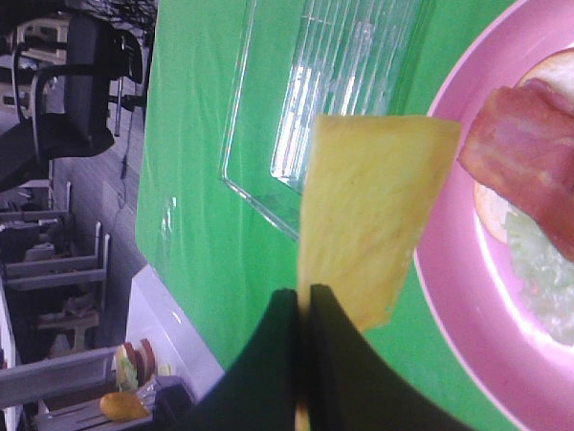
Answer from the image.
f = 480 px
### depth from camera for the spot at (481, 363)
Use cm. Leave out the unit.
23.7

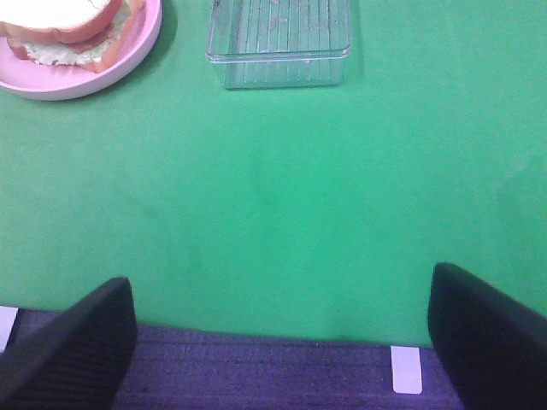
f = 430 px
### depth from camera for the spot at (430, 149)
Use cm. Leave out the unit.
38.1

